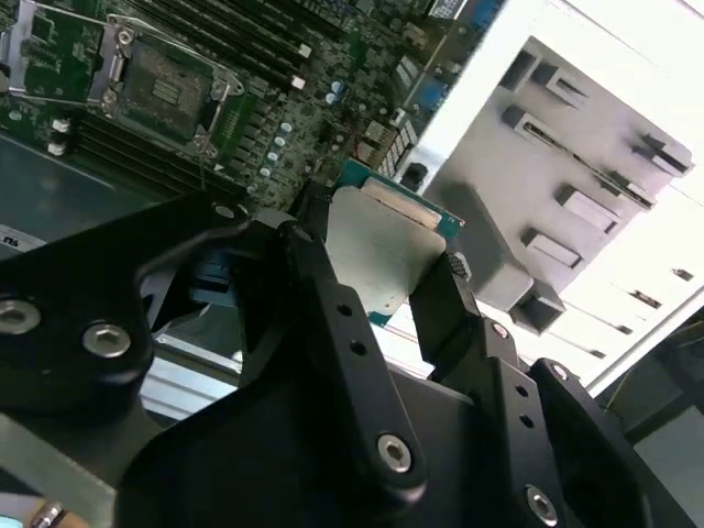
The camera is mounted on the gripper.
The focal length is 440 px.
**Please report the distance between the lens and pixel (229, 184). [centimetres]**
About 36.6 cm

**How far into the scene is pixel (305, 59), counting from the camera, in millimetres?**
About 314 mm

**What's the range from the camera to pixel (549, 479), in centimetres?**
About 7.4 cm

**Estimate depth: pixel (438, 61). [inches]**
About 8.5 in

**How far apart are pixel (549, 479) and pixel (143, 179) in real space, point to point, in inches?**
About 14.7 in

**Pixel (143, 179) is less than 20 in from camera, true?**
Yes

